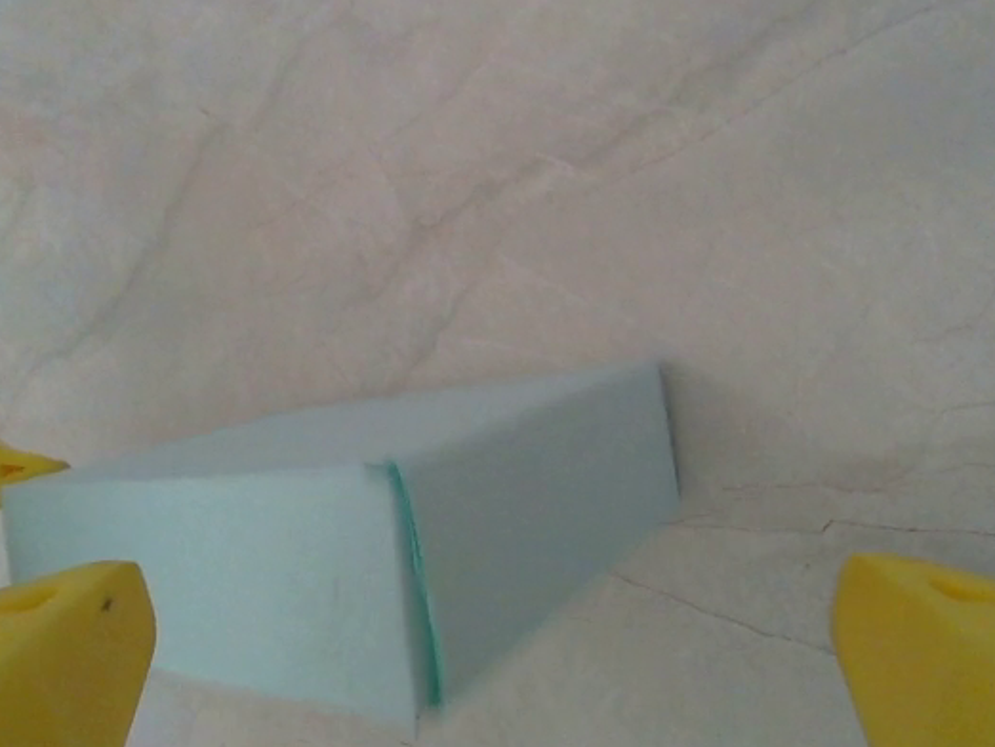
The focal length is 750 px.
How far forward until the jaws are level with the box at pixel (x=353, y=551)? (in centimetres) 2.2
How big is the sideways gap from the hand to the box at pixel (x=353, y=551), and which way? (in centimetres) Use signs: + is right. -2.1
